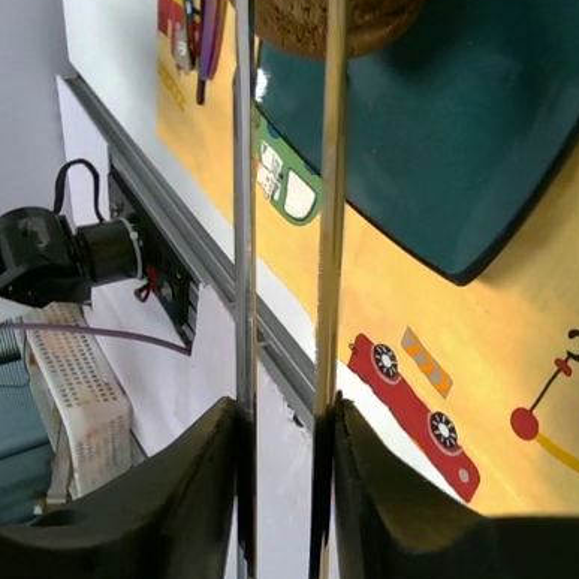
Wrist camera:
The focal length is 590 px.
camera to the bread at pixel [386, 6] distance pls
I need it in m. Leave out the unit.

0.192

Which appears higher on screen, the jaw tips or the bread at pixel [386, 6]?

the bread at pixel [386, 6]

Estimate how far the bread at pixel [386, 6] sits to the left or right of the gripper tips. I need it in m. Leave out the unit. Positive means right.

+0.030

